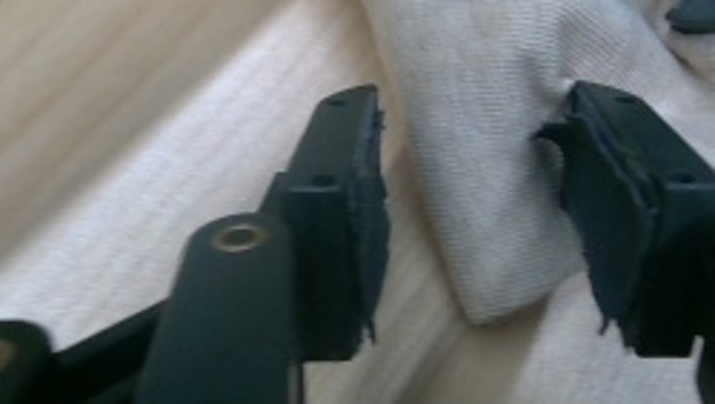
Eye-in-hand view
How distant is the spot at 570,184 from the spot at 210,388, in millimeters? Roughly is fine.
Answer:
Around 55 millimeters.
Depth to the spot at 616,167, please. Measure in millimeters. Roughly is fine.
Answer:
Around 68 millimeters.
How far apart, point to point, are the spot at 215,110 and the spot at 247,330, in millimeters? Roughly is fine.
Answer:
Around 72 millimeters.
How far back from the lens is the spot at 247,330, in millimeters? Roughly is fine.
Answer:
Around 54 millimeters.
Find out if the spot at 307,78 is farther than 200 millimeters from the camera
Yes or no?
Answer:
No.
What is the distance between the camera and the spot at 570,184, in millimeters? Roughly is fine.
Answer:
Around 83 millimeters.
From the camera, how far is the spot at 210,388, in millimeters? Roughly is fine.
Answer:
Around 49 millimeters.
